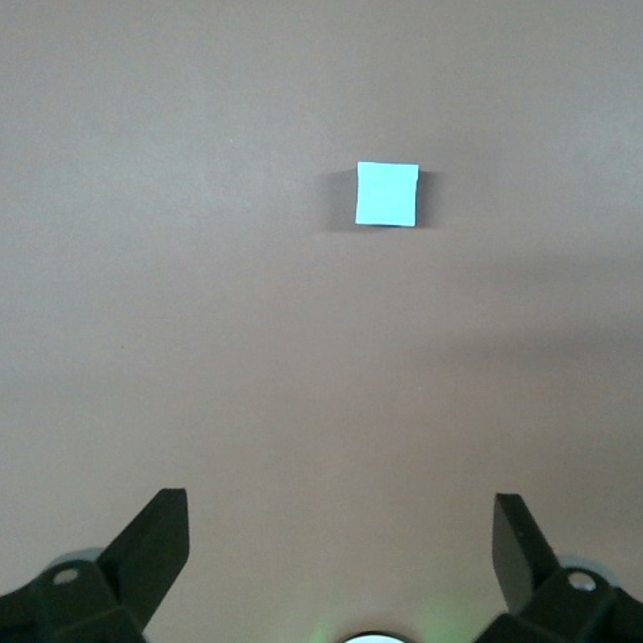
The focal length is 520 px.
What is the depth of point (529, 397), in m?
0.609
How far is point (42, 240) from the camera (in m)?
0.583
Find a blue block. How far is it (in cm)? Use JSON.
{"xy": [386, 184], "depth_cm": 55.3}
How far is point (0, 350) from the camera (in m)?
0.609
